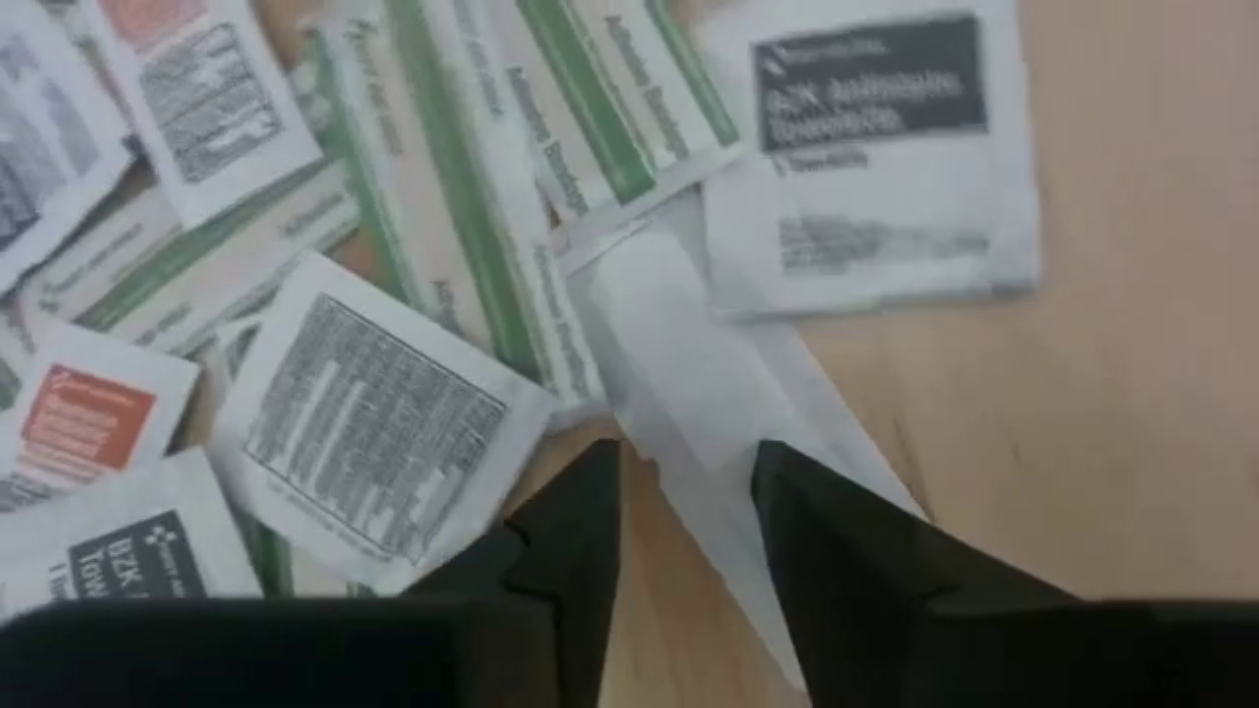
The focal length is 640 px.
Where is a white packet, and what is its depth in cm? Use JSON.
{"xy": [876, 213], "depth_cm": 10.4}
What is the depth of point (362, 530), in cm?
11.3
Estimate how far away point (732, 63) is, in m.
0.108
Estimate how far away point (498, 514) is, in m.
0.112
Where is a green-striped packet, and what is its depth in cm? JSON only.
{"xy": [429, 144], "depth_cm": 11.4}
